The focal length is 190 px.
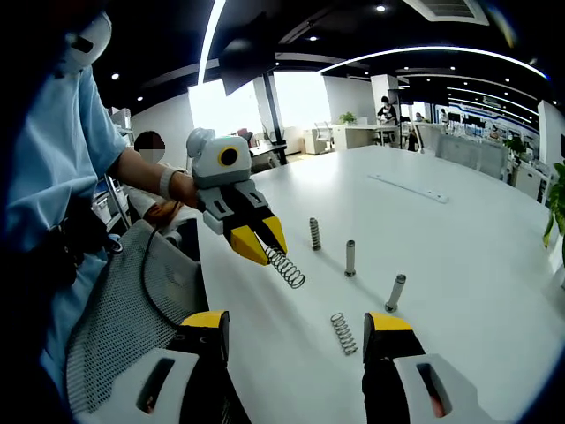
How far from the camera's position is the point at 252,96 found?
11.634 feet

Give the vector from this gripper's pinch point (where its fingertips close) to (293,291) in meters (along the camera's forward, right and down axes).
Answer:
(0.132, 0.000, 0.032)

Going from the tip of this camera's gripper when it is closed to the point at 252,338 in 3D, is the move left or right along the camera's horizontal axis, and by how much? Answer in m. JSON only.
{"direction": "left", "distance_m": 0.052}

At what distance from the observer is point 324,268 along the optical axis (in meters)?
0.285

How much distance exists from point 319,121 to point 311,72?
1.474m

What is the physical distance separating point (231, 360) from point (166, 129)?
482.9cm

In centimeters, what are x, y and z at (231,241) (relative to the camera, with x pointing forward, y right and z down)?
(19.4, -6.4, 1.7)

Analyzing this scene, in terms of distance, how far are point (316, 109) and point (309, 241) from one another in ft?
16.536

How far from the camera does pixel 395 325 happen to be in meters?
0.082

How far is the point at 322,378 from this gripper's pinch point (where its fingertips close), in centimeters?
10.2

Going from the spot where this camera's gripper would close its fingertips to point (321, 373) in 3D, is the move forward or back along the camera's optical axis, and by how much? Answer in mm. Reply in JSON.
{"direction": "forward", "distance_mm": 24}

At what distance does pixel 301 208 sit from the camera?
47.4 centimetres

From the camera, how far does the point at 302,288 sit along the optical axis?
25.9 cm

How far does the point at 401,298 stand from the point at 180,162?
4677mm

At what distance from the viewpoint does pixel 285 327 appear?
208 millimetres

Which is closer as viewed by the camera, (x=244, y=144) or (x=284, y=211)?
(x=244, y=144)

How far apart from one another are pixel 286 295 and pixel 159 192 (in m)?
0.270

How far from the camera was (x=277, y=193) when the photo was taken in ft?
1.921

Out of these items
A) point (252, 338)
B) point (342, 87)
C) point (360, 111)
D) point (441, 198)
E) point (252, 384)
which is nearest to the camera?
point (252, 384)

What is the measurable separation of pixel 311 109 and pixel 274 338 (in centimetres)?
516.1

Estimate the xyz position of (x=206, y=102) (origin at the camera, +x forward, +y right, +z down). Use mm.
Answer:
(3290, -1947, -2831)

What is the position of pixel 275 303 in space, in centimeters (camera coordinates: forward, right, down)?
(24.3, -2.1, 10.8)

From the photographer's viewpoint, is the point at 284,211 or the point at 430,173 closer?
the point at 284,211

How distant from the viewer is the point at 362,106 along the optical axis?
14.950ft

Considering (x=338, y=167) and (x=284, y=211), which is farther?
(x=338, y=167)

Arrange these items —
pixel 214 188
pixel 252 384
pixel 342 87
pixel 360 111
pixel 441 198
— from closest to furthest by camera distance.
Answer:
pixel 252 384
pixel 214 188
pixel 441 198
pixel 342 87
pixel 360 111

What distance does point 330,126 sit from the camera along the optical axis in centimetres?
357.7
